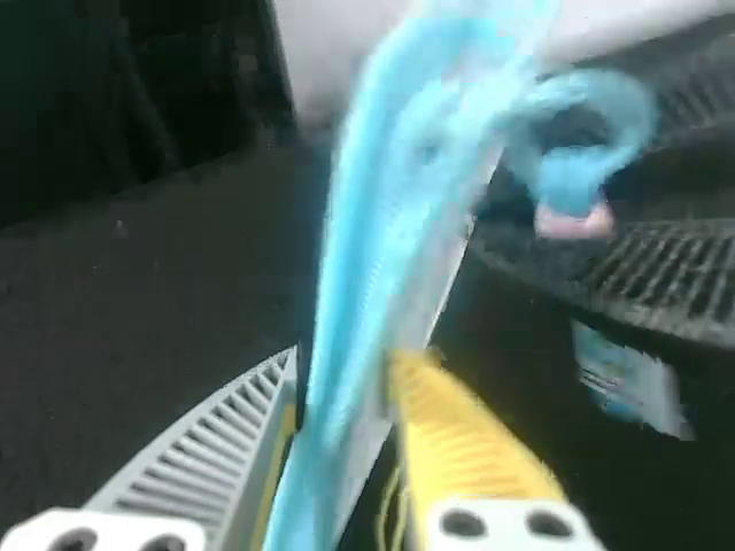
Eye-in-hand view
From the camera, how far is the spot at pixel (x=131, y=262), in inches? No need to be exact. 16 in
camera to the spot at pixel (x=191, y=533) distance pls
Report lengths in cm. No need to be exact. 7 cm
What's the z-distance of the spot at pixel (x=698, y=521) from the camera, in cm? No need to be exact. 24 cm
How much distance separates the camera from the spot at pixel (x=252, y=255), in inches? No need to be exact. 16 in
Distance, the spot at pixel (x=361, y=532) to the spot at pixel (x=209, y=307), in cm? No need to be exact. 19 cm
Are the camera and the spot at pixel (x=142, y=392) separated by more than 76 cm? No
